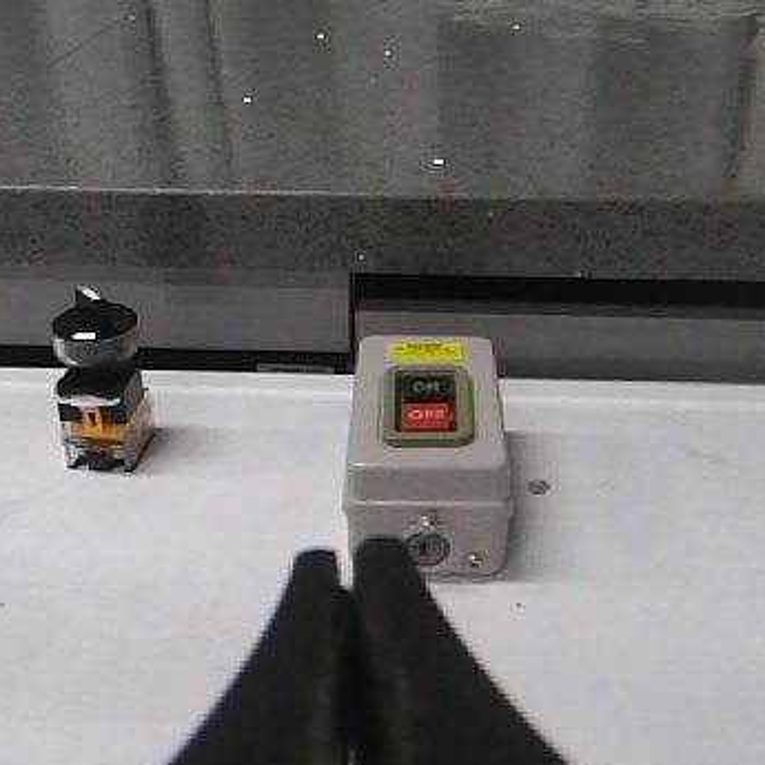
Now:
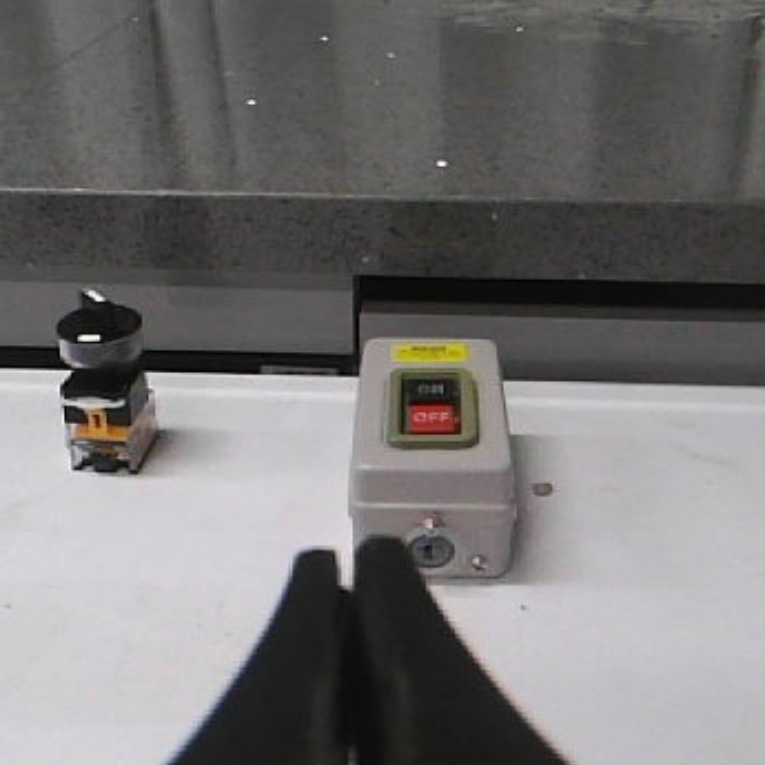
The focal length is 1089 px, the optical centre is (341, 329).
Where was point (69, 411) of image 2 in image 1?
[64, 409]
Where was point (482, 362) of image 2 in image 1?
[478, 360]
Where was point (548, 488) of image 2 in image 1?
[544, 486]
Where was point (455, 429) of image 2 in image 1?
[451, 426]
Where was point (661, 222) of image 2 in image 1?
[658, 220]
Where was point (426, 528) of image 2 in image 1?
[422, 526]
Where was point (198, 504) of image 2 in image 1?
[194, 502]
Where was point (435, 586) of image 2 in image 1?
[432, 584]
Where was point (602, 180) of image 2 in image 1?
[598, 178]
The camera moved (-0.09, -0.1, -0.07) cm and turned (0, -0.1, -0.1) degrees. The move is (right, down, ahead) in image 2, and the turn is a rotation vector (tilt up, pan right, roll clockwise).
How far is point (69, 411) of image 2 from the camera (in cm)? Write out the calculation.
Same point in image 1: (64, 409)
Lens distortion: small
Corrected for the turn = (64, 409) rotated by (0, 0.1, 0.1) degrees = (66, 408)
Parallax in x = 66 - 69 = -3 px, too small to triangulate
Depth by eye ≈ 45.1 cm
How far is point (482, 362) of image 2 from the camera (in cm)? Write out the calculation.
Same point in image 1: (478, 360)
Lens distortion: small
Corrected for the turn = (478, 360) rotated by (0, 0.1, 0.1) degrees = (480, 360)
Parallax in x = 480 - 482 = -2 px, too small to triangulate
Depth by eye ≈ 43.9 cm
